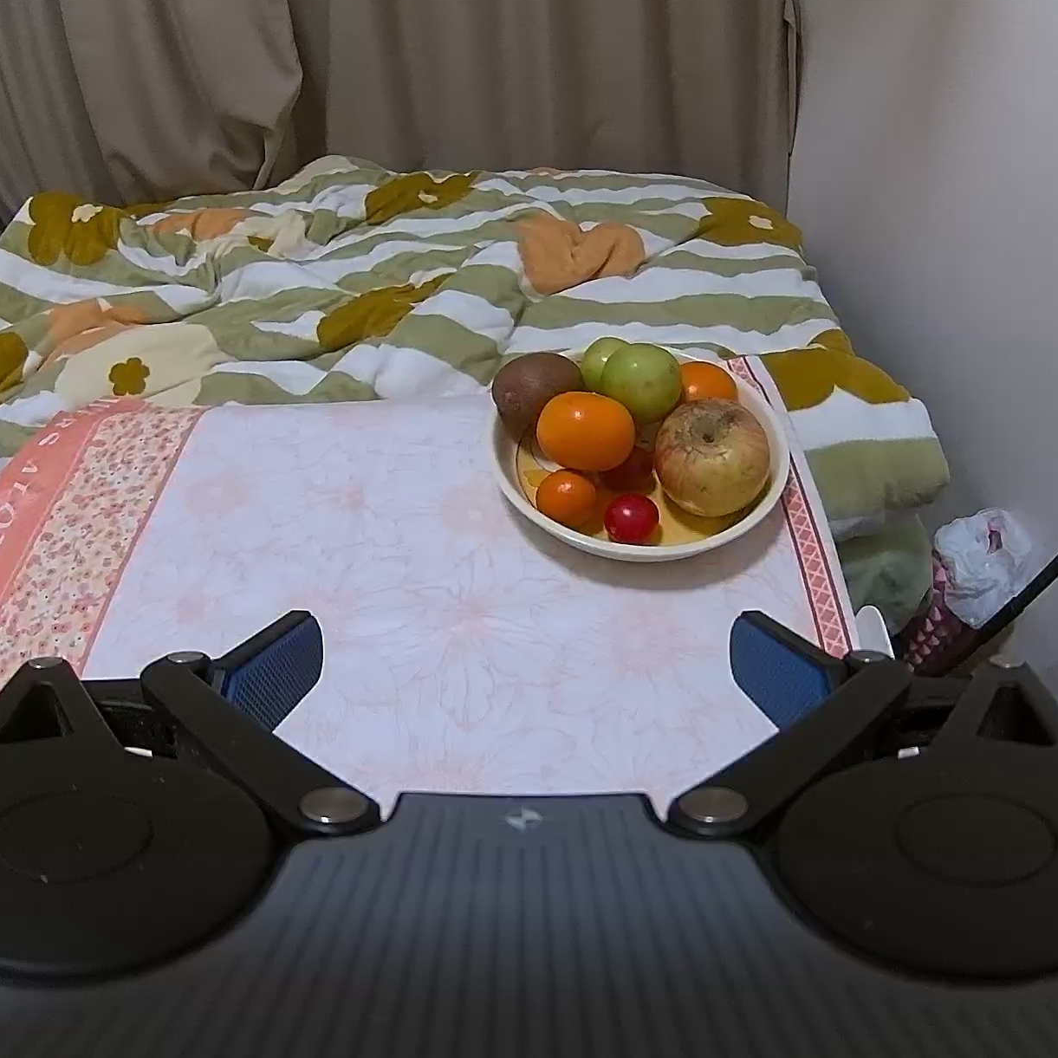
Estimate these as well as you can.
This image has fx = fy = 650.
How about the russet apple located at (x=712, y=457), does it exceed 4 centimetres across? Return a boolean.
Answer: true
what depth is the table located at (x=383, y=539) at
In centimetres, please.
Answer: about 40.5 centimetres
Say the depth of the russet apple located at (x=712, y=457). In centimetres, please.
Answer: about 36.0 centimetres
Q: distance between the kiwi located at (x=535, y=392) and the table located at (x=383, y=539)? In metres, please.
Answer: about 0.134 metres
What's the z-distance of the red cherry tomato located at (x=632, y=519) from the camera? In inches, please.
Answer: about 14.7 inches
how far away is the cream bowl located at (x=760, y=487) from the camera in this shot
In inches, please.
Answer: about 14.4 inches
